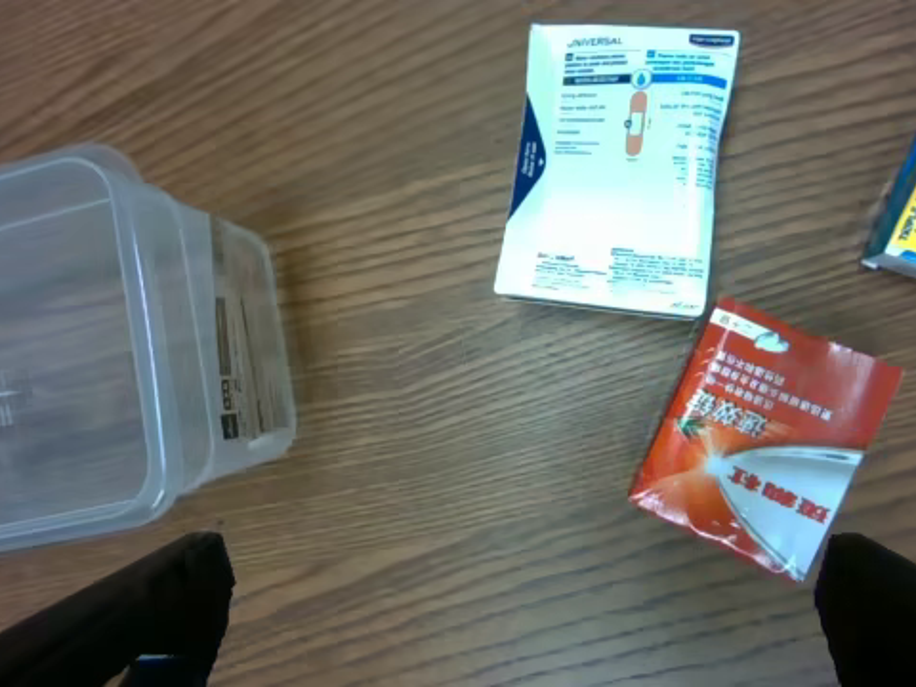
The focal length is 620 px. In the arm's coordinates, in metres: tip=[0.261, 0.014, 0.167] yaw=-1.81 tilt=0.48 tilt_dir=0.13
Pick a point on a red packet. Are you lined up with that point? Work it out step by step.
Red packet: at (781, 399)
Where the gripper would land: (593, 427)
Gap right in the image ≈ 0.071 m
Gap up in the image ≈ 0.015 m
Image right, in the arm's axes = (cos(yaw), sin(yaw)) = (cos(-1.81), sin(-1.81)) = (-0.237, -0.972)
Image up, in the arm's axes = (-sin(yaw), cos(yaw)) = (0.972, -0.237)
Move = gap right × image right + gap up × image up = 0.071 × (-0.237, -0.972) + 0.015 × (0.972, -0.237) = (-0.002, -0.073) m
Goal = tip + move = (0.261, 0.014) + (-0.002, -0.073) = (0.259, -0.059) m
Distance to move = √((-0.002)² + (-0.073)²) = 0.073 m
Lined up (within 0.02 m)? 0.073 ≥ 0.02, so no
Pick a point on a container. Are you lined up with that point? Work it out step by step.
Container: at (104, 388)
Where the gripper would land: (593, 427)
Gap right in the image ≈ -0.259 m
Gap up in the image ≈ 0.012 m
Image right, in the arm's axes = (cos(yaw), sin(yaw)) = (cos(-1.81), sin(-1.81)) = (-0.237, -0.972)
Image up, in the arm's axes = (-sin(yaw), cos(yaw)) = (0.972, -0.237)
Move = gap right × image right + gap up × image up = -0.259 × (-0.237, -0.972) + 0.012 × (0.972, -0.237) = (0.073, 0.249) m
Goal = tip + move = (0.261, 0.014) + (0.073, 0.249) = (0.334, 0.263) m
Distance to move = √(0.073² + 0.249²) = 0.259 m
Lined up (within 0.02 m)? 0.259 ≥ 0.02, so no
